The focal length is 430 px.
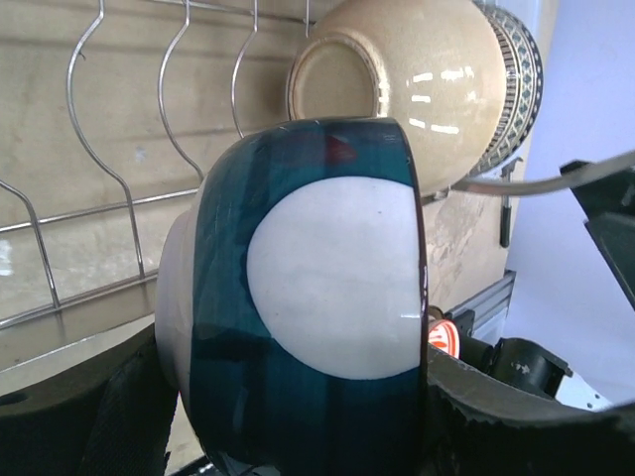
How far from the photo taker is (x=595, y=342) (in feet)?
2.448

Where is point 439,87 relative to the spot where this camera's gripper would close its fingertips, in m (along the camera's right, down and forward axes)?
(0.070, -0.097, 0.055)

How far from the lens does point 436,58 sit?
0.656 ft

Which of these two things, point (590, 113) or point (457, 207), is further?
point (590, 113)

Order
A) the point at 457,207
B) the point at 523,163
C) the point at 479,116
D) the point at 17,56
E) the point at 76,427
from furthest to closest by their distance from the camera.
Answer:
the point at 523,163
the point at 457,207
the point at 479,116
the point at 17,56
the point at 76,427

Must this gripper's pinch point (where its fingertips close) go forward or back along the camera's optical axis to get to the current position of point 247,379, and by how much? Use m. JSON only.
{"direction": "back", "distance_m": 0.066}

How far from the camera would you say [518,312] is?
32.45 inches

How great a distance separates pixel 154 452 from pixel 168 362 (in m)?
0.024

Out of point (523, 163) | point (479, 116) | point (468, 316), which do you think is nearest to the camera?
point (479, 116)

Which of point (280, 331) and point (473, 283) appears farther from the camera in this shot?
point (473, 283)

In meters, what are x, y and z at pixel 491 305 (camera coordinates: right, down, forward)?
(0.308, 0.121, 0.764)

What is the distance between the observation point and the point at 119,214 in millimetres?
227

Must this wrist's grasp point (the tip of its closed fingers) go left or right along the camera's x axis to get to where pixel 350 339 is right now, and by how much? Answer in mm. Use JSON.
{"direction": "right", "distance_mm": 19}

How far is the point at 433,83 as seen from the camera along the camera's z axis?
201mm

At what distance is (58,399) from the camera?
0.073 meters

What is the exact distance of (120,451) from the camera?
0.293 feet

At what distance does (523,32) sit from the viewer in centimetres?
25.4

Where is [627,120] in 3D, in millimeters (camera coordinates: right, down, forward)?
(478, -181, 670)

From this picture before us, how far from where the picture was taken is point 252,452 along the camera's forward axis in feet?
0.274

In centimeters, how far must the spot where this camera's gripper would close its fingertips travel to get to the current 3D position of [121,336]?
14.4

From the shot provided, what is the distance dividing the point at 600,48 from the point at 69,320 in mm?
809

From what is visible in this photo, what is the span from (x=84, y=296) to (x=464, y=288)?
0.560 meters

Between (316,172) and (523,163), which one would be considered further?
(523,163)

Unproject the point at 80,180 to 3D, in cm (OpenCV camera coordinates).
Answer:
(-11.8, -2.8, 20.7)

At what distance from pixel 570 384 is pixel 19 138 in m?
0.581

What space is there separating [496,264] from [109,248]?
2.211 feet

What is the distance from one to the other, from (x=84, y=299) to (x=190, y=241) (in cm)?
16.7
